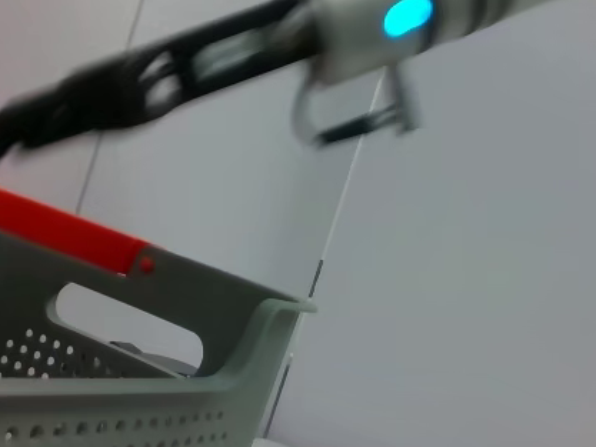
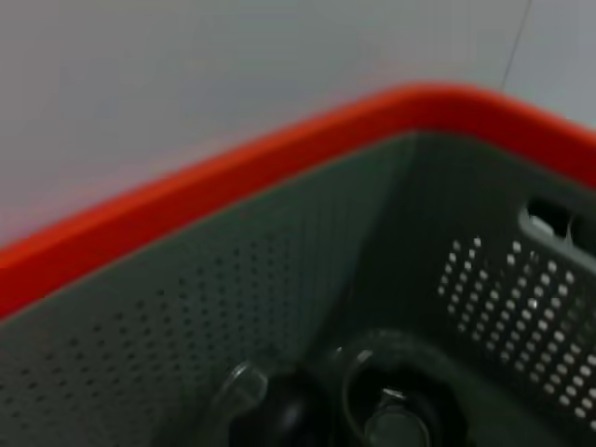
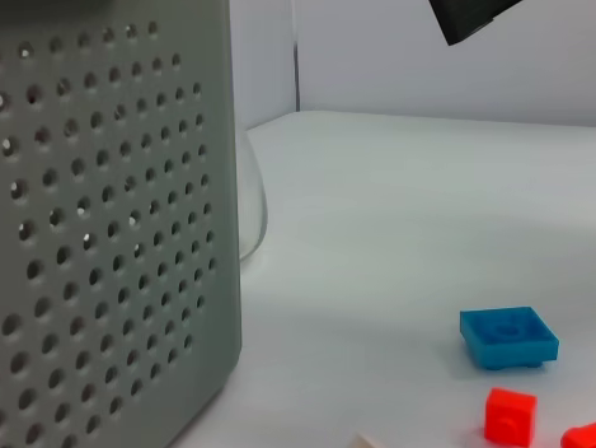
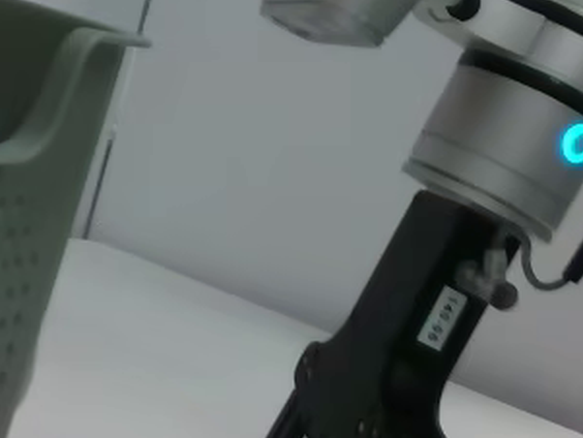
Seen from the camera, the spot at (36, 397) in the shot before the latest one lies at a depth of 7.8 inches.
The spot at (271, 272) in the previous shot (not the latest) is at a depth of 16.5 inches.
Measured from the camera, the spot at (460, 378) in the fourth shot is 35.2 inches away.
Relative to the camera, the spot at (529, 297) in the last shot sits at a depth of 34.4 inches.
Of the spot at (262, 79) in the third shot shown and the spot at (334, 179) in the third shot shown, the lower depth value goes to the spot at (334, 179) in the third shot shown.
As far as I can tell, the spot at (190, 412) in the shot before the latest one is 10.7 inches from the camera.
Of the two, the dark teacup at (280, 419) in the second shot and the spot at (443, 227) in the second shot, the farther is the spot at (443, 227) in the second shot.
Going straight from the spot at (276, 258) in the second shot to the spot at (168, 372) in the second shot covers 3.1 inches.
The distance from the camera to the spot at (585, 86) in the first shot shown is 35.1 inches.
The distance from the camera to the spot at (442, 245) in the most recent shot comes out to 15.7 inches.
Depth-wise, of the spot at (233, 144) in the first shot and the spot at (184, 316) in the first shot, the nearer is the spot at (184, 316) in the first shot.
